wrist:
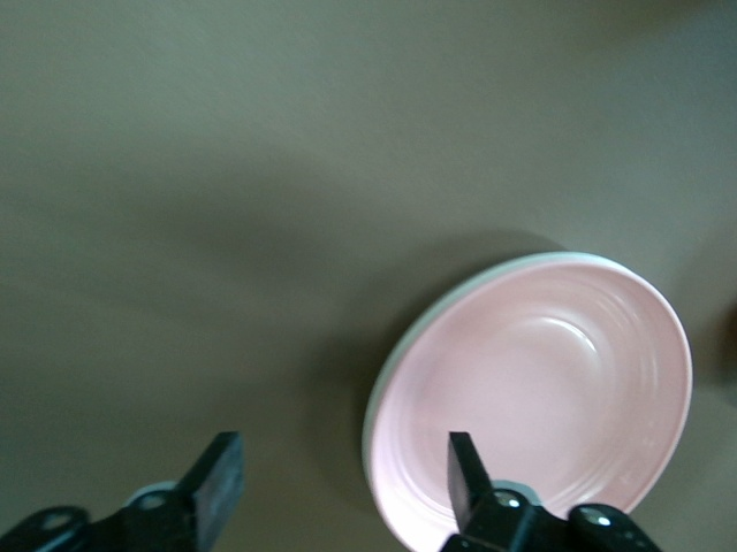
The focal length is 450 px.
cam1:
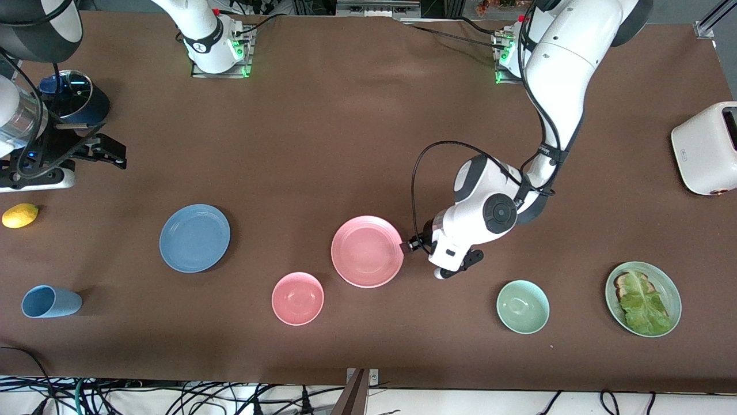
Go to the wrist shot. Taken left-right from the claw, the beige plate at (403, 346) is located 26 millimetres to the right.
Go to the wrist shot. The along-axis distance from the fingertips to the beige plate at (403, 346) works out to 64 millimetres.
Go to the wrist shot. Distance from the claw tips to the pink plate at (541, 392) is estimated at 149 millimetres.
